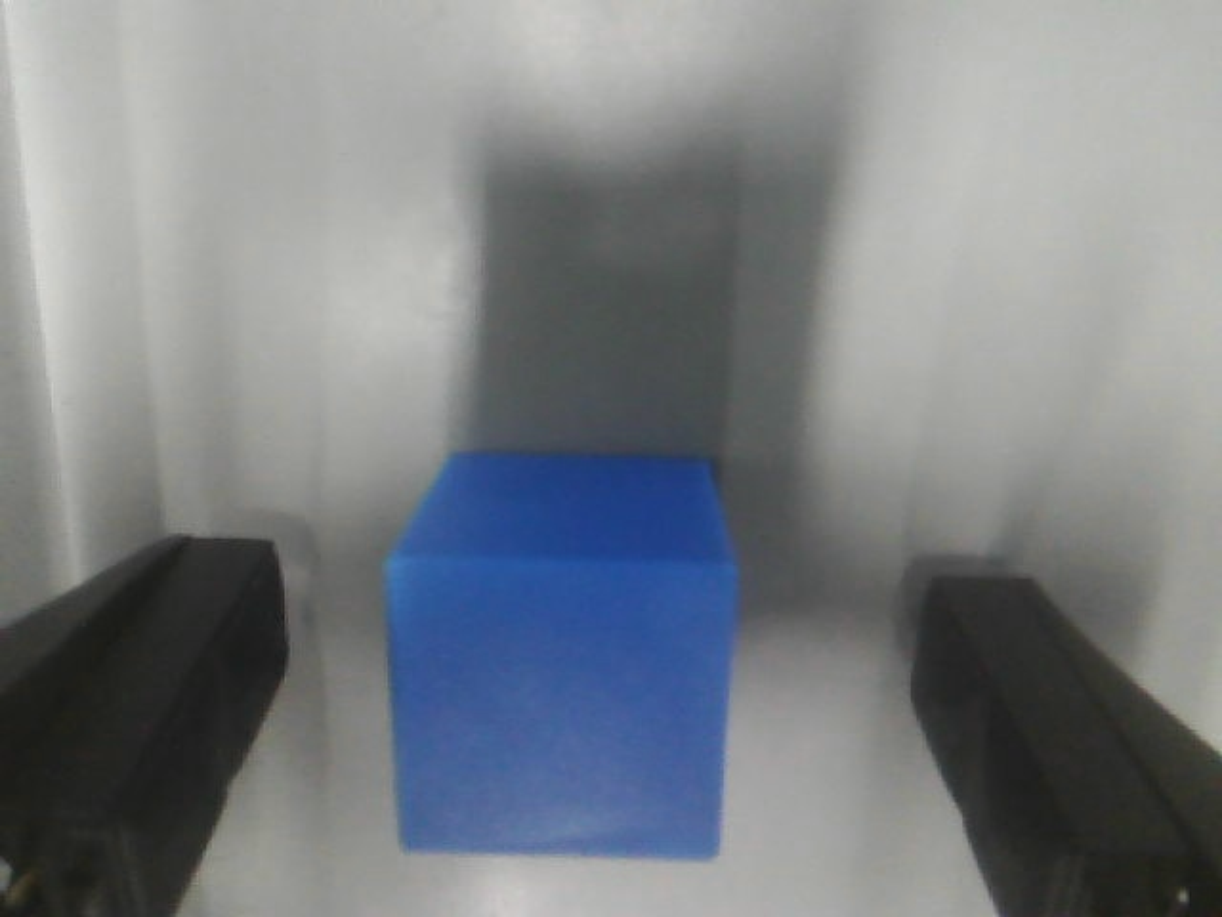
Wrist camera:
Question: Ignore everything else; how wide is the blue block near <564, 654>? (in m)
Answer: About 0.03 m.

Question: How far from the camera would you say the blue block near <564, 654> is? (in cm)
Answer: About 9 cm.

